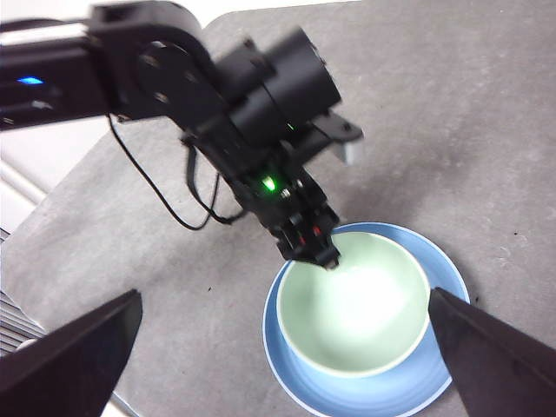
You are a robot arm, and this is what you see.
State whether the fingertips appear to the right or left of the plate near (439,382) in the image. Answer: left
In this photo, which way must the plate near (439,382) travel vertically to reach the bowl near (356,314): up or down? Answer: up
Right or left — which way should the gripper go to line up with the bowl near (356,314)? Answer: right
